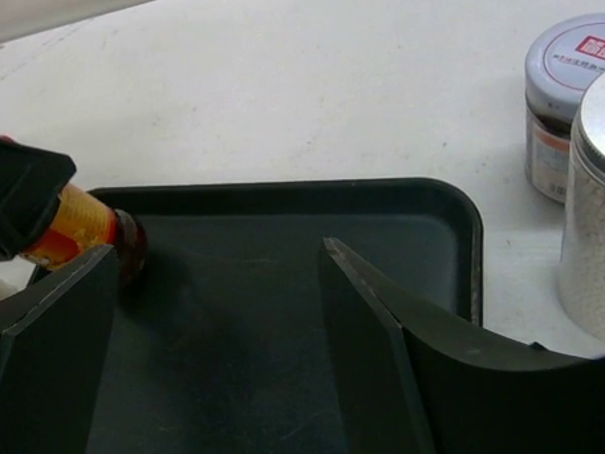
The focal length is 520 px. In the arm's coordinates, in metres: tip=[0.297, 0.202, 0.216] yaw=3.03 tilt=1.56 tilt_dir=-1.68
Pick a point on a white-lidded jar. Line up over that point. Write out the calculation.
White-lidded jar: pixel (575, 51)
Where the gripper would land: (378, 424)
Gap right in the picture ≈ 0.145 m
Gap up in the picture ≈ 0.130 m
Picture right, in the arm's axes = (cos(yaw), sin(yaw)) = (cos(3.03), sin(3.03)) = (-0.994, 0.111)
Picture up, in the arm's axes = (-sin(yaw), cos(yaw)) = (-0.111, -0.994)
Move = gap right × picture right + gap up × picture up = 0.145 × (-0.994, 0.111) + 0.130 × (-0.111, -0.994) = (-0.159, -0.113) m
Target = tip + move = (0.297, 0.202) + (-0.159, -0.113) = (0.138, 0.089) m
Length of the move = √((-0.159)² + (-0.113)²) = 0.195 m
Lined up to begin with (within 0.02 m)? 0.195 ≥ 0.02, so no
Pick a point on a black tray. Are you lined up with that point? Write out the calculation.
Black tray: pixel (219, 405)
Where the gripper would land: (378, 424)
Gap right in the picture ≈ -0.096 m
Gap up in the picture ≈ 0.022 m
Picture right, in the arm's axes = (cos(yaw), sin(yaw)) = (cos(3.03), sin(3.03)) = (-0.994, 0.111)
Picture up, in the arm's axes = (-sin(yaw), cos(yaw)) = (-0.111, -0.994)
Move = gap right × picture right + gap up × picture up = -0.096 × (-0.994, 0.111) + 0.022 × (-0.111, -0.994) = (0.093, -0.033) m
Target = tip + move = (0.297, 0.202) + (0.093, -0.033) = (0.390, 0.169) m
Length of the move = √(0.093² + (-0.033)²) = 0.099 m
Lined up (within 0.02 m)? 0.099 ≥ 0.02, so no
